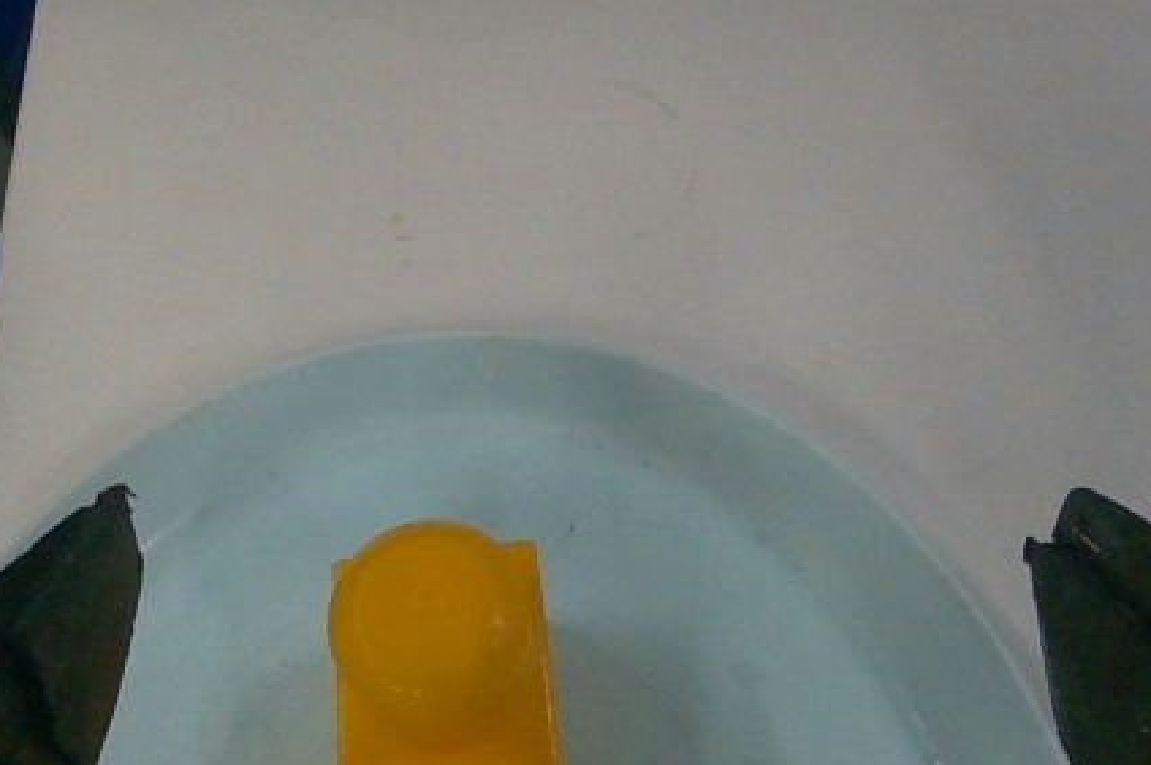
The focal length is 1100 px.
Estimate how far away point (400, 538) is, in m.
0.144
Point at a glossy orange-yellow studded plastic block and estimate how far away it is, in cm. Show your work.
Pixel: (446, 717)
Edges: (337, 724), (555, 724)
Span in the image = 555 − 337 = 218 px
True span ≈ 2.8 cm
Distance = focal length × true span / span in the image = 1100 × 2.8 / 218 = 14.1 cm
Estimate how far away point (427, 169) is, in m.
0.269
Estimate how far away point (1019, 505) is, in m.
0.205
